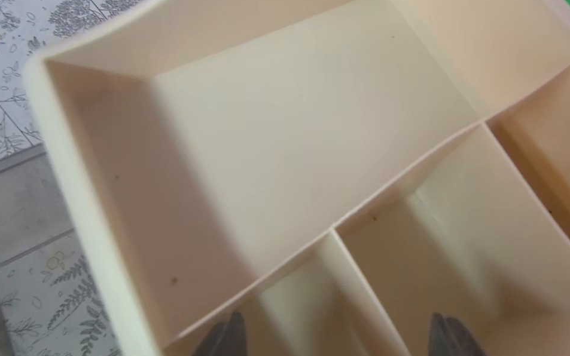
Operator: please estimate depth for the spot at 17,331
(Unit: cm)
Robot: 33.8
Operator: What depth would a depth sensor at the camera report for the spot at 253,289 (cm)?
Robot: 13.4
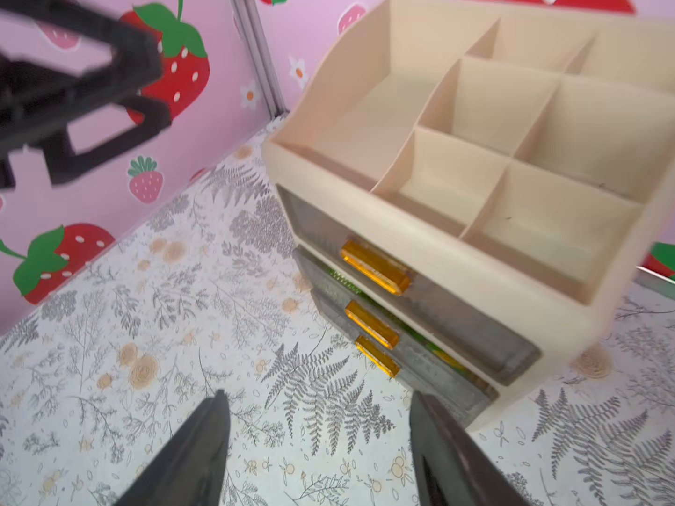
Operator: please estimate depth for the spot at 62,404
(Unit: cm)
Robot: 40.0
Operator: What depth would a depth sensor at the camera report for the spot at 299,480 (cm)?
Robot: 32.9
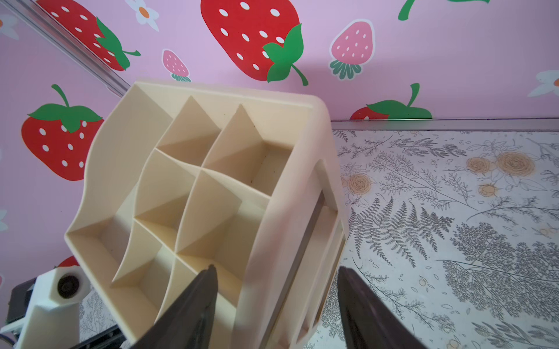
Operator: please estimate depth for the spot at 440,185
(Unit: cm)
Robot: 31.3
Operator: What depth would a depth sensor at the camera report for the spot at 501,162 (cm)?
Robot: 29.6
